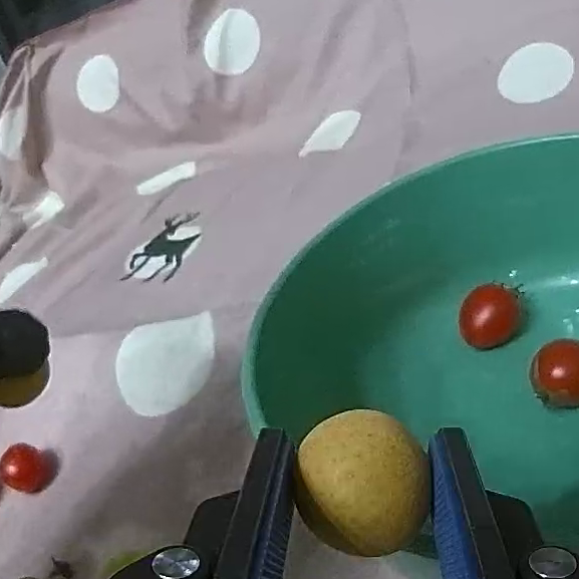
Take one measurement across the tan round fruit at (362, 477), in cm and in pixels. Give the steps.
Real size ≈ 2.7 cm
Edge pixels: (362, 409), (362, 555)
Apparent size = 555 − 409 = 146 px
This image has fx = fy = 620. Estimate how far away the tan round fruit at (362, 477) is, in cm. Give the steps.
Distance = focal length × real size ÷ apparent size = 620 × 2.7 ÷ 146 = 11.5 cm
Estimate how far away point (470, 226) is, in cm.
29.3
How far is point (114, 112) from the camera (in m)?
0.675
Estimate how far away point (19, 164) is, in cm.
69.5
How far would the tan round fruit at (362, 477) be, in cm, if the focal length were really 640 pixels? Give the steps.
Distance = focal length × real size ÷ apparent size = 640 × 2.7 ÷ 146 = 11.8 cm
